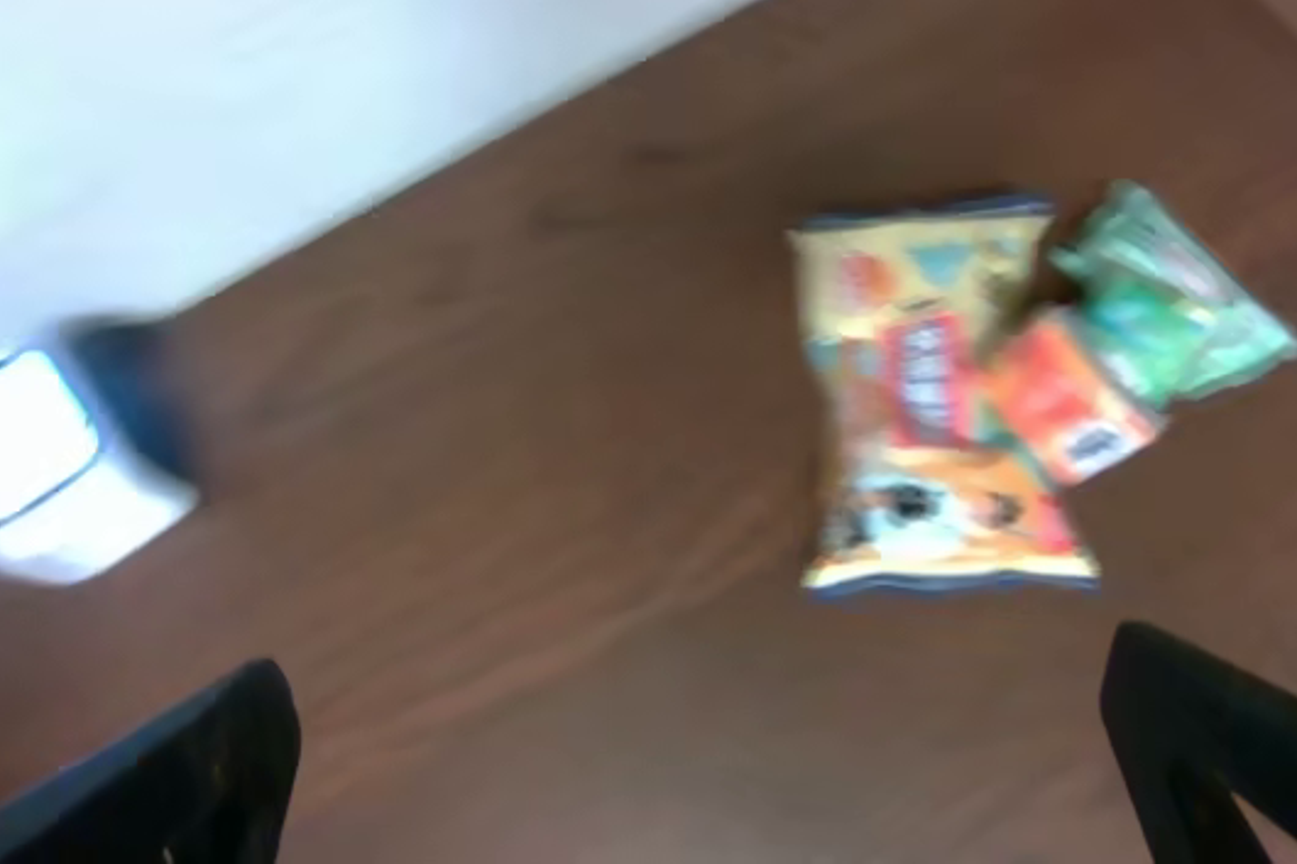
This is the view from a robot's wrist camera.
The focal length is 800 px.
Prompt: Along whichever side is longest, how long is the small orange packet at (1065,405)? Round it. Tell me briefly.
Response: Around 7 cm, longest side.

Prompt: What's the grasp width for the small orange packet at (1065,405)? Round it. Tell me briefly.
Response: I'd put it at 5 cm.

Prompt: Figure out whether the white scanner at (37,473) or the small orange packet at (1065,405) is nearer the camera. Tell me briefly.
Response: the small orange packet

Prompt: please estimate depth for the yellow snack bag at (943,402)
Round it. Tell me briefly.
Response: About 42 cm from the camera.

